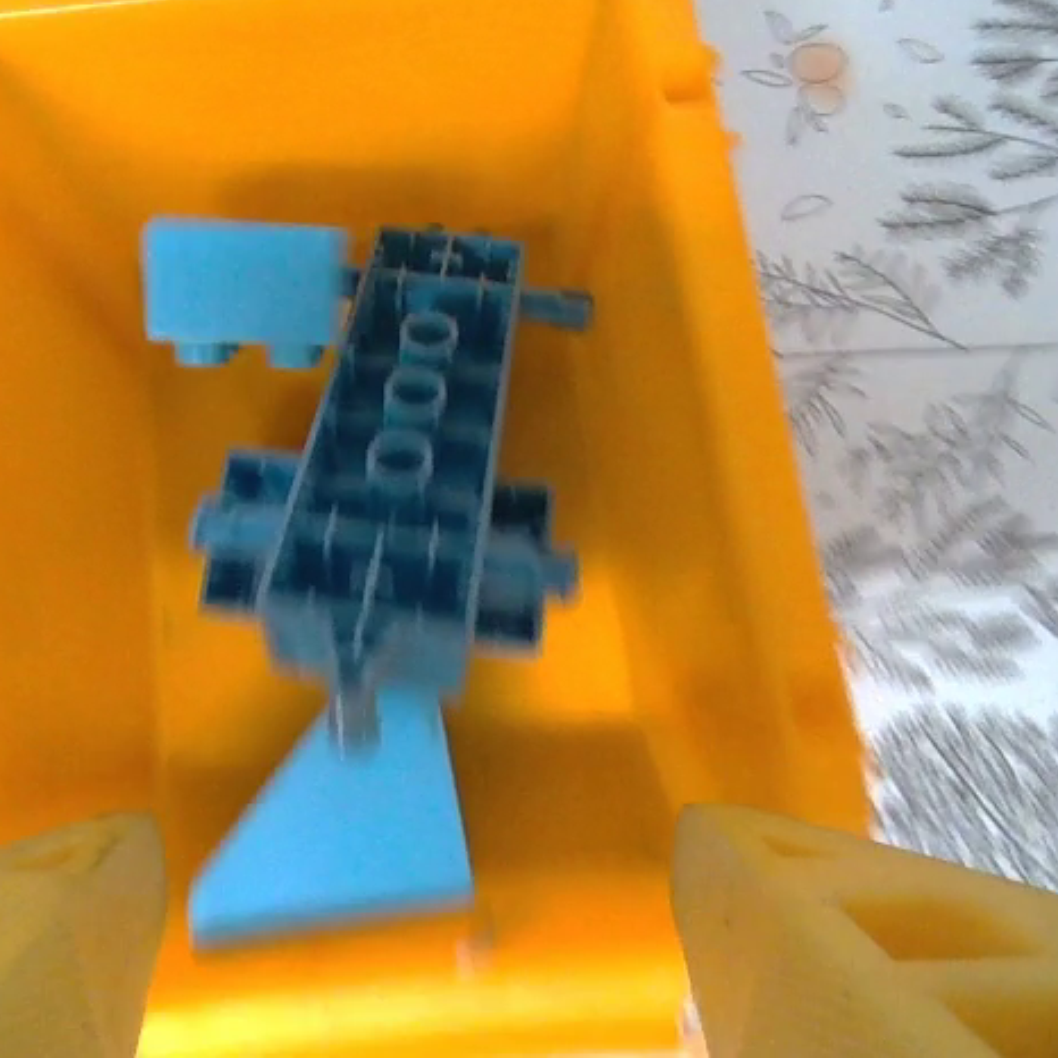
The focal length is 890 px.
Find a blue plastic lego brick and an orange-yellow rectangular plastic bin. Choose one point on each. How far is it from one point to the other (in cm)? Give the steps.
Blue plastic lego brick: pixel (228, 284), depth ≈ 14.3 cm
Orange-yellow rectangular plastic bin: pixel (530, 105), depth ≈ 15.8 cm
Difference across the image ≈ 6.3 cm
Depth difference = 15.8 - 14.3 = 1.5 cm
Distance = √(difference across the image² + depth difference²) = √(6.3² + 1.5²) = 6.5 cm
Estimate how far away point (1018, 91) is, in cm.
20.9
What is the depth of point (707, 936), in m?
0.085
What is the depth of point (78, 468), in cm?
15.9
